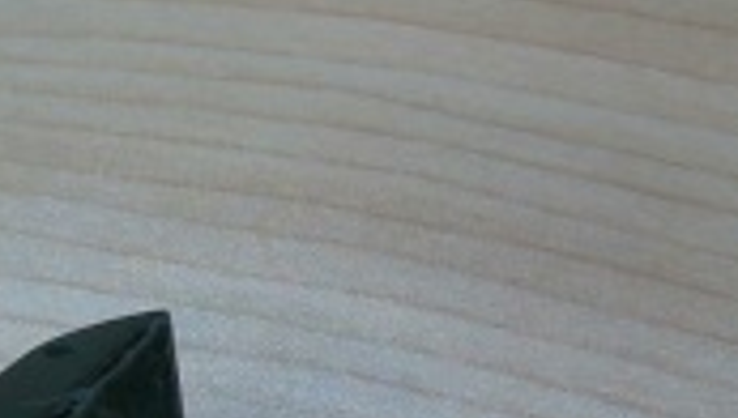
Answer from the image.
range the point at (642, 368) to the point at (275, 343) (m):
0.042
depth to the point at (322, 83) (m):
0.128
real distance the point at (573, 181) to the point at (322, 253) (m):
0.032
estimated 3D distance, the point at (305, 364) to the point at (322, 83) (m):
0.040
